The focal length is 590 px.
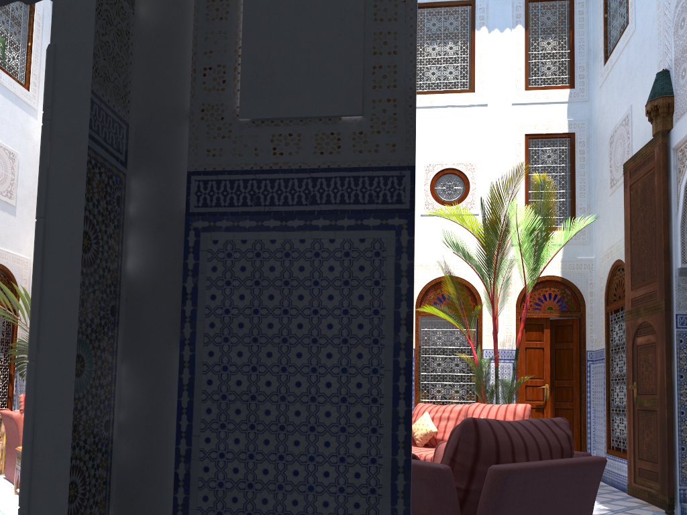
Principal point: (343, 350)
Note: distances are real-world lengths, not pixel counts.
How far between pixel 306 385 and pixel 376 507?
0.27 meters

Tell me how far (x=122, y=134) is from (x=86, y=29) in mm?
274

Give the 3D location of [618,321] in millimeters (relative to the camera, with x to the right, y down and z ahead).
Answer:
(2438, -255, 5202)

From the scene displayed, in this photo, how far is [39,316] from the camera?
3.06 feet

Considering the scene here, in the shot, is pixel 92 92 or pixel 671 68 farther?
pixel 671 68

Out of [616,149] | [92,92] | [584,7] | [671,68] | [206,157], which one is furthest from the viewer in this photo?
[584,7]

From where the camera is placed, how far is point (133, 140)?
49.6 inches

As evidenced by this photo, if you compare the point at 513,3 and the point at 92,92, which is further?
the point at 513,3

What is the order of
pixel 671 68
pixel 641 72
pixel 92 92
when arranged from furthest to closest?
pixel 641 72, pixel 671 68, pixel 92 92

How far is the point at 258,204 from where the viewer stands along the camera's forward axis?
1.20 metres

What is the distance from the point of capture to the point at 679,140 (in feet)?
12.3

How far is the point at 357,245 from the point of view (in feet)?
3.84

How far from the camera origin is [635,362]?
424 centimetres

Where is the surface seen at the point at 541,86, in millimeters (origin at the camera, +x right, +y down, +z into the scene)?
(1948, -2598, 5793)

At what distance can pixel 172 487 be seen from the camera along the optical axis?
1.19 m

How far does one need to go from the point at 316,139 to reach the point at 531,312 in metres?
4.81

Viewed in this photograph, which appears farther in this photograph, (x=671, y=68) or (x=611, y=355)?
(x=611, y=355)

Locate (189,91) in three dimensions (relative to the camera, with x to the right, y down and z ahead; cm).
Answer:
(-33, -55, 125)

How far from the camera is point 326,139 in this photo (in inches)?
47.0

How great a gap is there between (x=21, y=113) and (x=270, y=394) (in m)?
6.21

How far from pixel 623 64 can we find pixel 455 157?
1614 mm

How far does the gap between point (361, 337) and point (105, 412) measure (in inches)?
20.9

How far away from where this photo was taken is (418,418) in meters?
4.82
